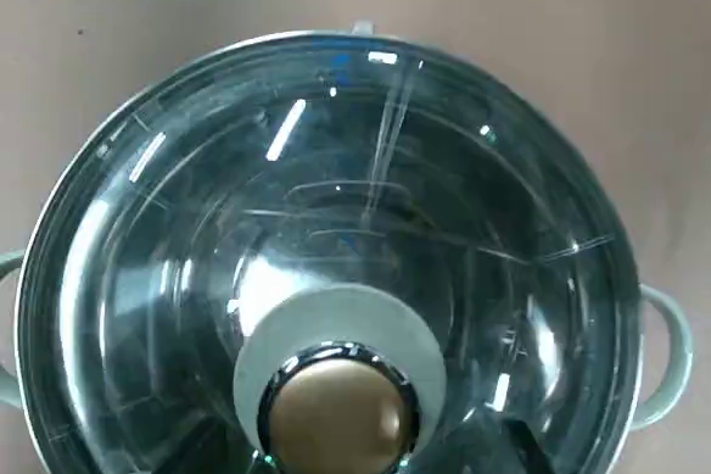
The gripper is lined up with the lid seen at [329, 244] once it moves 1.7 cm to the left and 5.8 cm up.
The fingertips would draw level with the lid seen at [329, 244] after a forward move of 3.5 cm.
